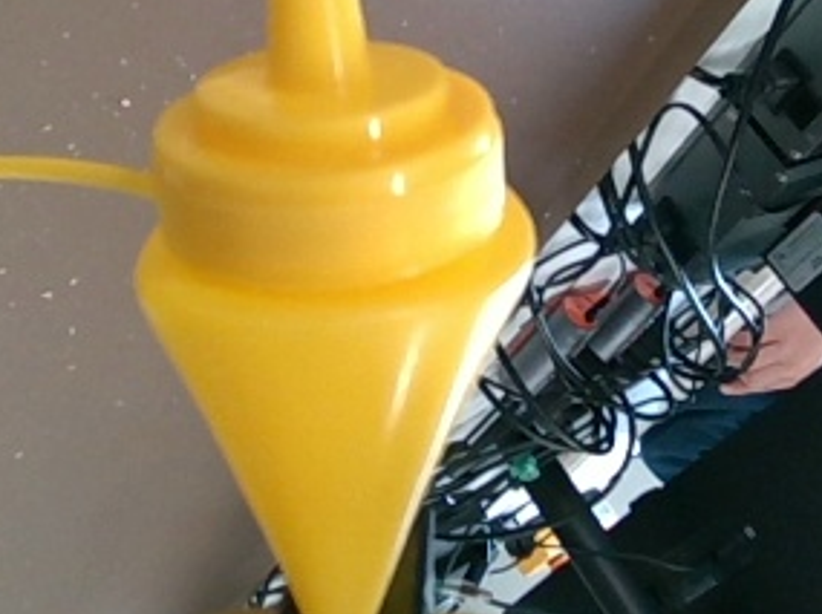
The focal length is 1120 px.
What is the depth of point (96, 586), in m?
0.697
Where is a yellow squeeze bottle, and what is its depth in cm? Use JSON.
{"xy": [336, 260], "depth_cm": 12.3}
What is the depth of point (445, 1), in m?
0.390
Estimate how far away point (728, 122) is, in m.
0.620
